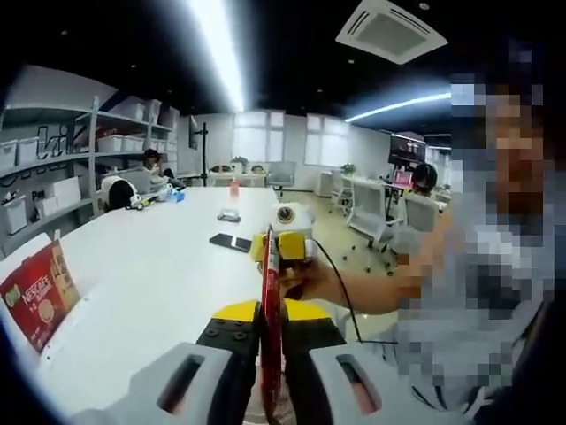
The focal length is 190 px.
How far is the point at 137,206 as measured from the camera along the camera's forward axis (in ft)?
3.117

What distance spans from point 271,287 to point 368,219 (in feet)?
6.251

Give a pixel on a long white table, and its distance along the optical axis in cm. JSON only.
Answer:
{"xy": [159, 266], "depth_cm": 46.1}

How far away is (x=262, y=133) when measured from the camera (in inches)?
185.66

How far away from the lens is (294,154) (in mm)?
4883

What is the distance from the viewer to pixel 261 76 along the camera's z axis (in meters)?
2.792

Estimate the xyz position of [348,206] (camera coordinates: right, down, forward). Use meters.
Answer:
(1.443, -0.136, 3.590)

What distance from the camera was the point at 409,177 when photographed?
7.447 ft

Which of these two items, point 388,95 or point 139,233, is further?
point 388,95

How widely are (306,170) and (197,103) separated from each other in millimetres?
3505

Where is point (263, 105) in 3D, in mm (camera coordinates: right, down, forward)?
(-373, -2950, 4518)

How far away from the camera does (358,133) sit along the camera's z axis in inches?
188.00

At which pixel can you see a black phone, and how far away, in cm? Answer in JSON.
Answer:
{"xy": [232, 242], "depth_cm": 66.2}

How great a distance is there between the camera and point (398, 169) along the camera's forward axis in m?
2.336

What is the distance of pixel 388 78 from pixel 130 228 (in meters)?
3.585

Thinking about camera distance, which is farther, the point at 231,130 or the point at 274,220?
the point at 231,130

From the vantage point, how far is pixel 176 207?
1052 millimetres

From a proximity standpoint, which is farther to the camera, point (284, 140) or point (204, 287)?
point (284, 140)

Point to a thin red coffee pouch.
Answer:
(270, 301)

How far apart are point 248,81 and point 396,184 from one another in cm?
329.6
